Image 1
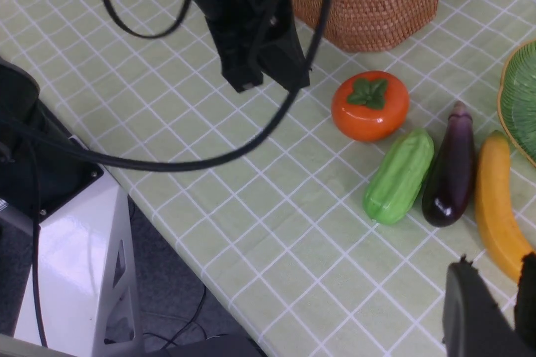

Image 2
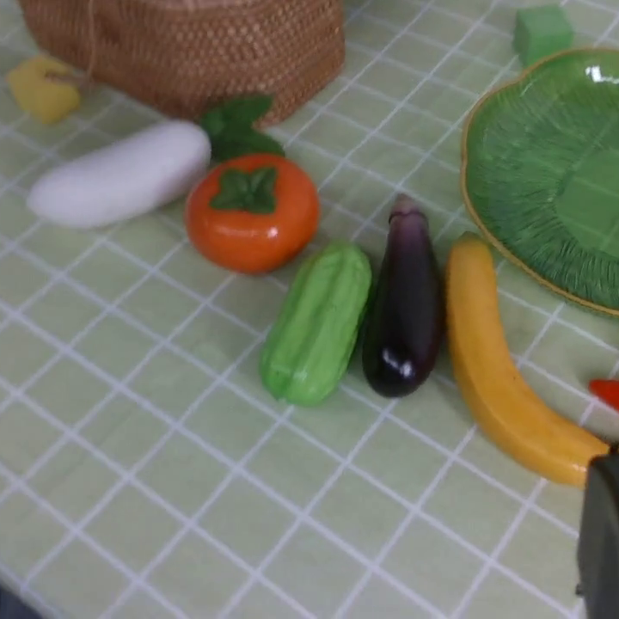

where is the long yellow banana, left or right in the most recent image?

Right.

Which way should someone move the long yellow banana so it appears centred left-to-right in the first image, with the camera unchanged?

Left.

